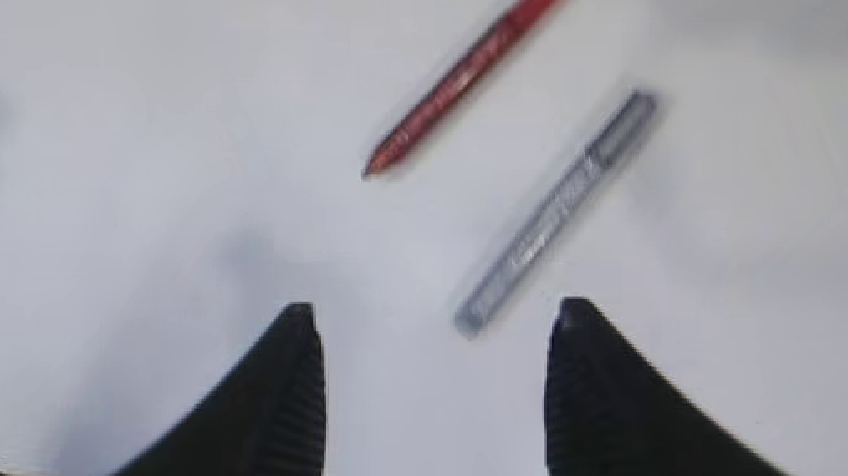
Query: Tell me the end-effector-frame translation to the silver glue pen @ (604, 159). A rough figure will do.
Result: 3 in right, 3 in down, 8 in forward
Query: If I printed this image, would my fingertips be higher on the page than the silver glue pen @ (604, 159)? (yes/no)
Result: No
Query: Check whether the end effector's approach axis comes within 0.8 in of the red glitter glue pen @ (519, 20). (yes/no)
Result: No
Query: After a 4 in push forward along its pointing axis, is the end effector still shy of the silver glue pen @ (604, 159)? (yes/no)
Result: Yes
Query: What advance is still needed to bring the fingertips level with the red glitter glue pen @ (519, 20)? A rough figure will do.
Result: 10 in
